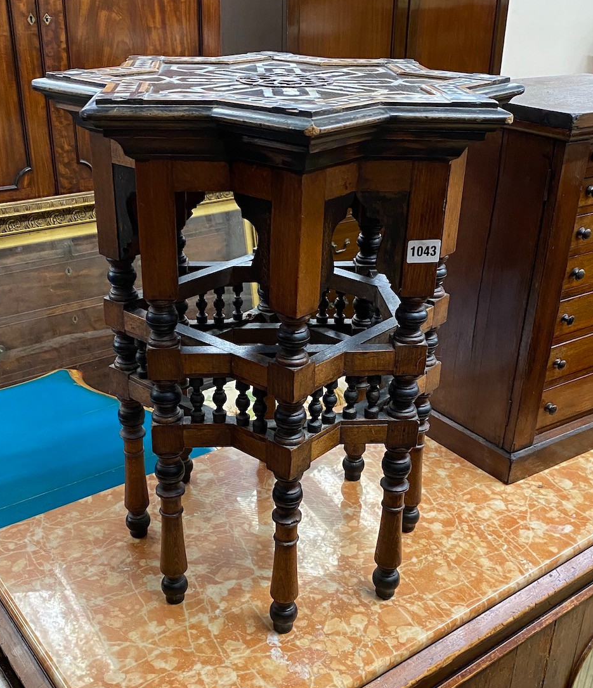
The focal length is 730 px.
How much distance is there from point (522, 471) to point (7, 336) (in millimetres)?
1209

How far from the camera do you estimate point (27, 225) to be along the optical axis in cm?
173

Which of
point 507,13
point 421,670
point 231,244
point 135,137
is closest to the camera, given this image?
point 135,137

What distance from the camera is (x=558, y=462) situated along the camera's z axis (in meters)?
1.47

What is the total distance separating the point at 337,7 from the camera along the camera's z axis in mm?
2129

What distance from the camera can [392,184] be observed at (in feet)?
2.74

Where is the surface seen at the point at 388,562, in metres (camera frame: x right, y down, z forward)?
(0.13, 0.32, 1.06)

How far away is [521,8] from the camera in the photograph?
3088 mm

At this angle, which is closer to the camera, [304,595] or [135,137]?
[135,137]

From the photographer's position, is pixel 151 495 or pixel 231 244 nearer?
pixel 151 495

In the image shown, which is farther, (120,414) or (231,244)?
(231,244)

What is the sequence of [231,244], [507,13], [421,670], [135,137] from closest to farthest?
[135,137] < [421,670] < [231,244] < [507,13]

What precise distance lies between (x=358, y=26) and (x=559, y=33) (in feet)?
5.20

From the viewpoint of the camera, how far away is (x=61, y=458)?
150 cm

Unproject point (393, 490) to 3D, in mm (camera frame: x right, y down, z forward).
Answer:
(133, 201, 990)

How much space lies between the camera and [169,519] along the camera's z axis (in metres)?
0.99

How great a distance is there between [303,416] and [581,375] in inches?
30.3

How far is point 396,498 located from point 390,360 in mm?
206

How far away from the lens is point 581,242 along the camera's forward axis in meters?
1.28

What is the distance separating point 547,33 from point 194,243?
220 cm

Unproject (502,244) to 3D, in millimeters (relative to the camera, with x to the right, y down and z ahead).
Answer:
(368, -178, 1299)

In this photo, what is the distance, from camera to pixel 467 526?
1.27 meters

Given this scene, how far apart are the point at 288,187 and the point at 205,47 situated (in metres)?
1.30
